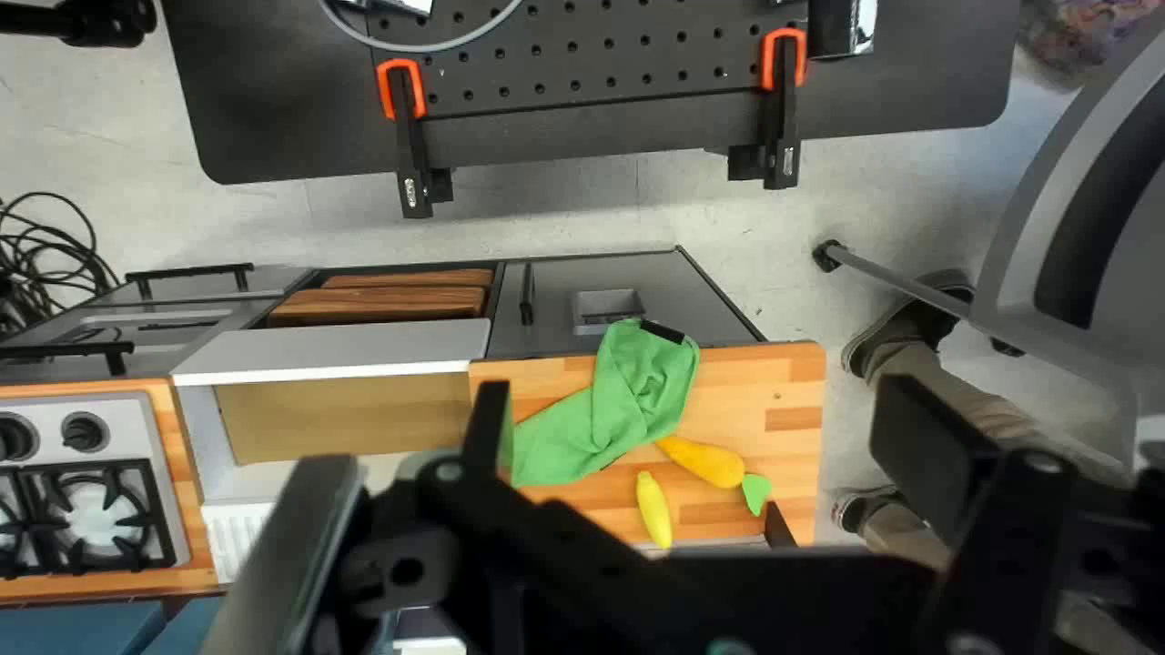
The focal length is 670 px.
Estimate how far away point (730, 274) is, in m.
1.280
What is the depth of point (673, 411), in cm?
71.1
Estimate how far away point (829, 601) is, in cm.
8.8
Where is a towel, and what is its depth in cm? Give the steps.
Pixel: (621, 415)
Edge pixels: (543, 484), (682, 335)
Apparent size = √((682 − 543)² + (484 − 335)²) = 204 px
Actual size ≈ 22.4 cm
Distance = focal length × actual size / apparent size = 670 × 22.4 / 204 = 73.6 cm
